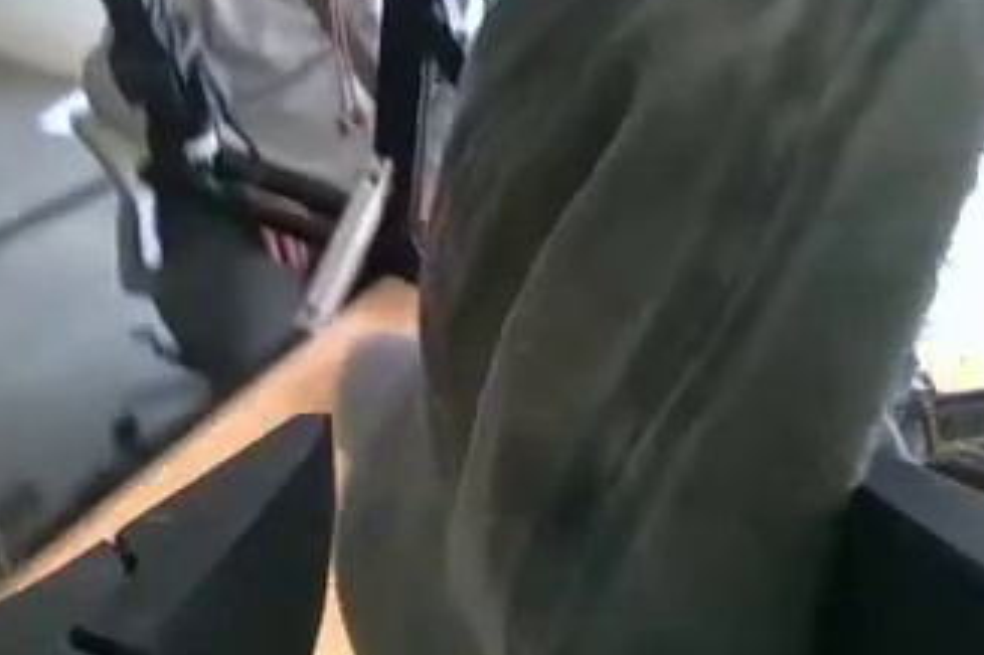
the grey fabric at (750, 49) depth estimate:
8 cm.
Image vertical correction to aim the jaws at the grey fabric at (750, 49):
Up.
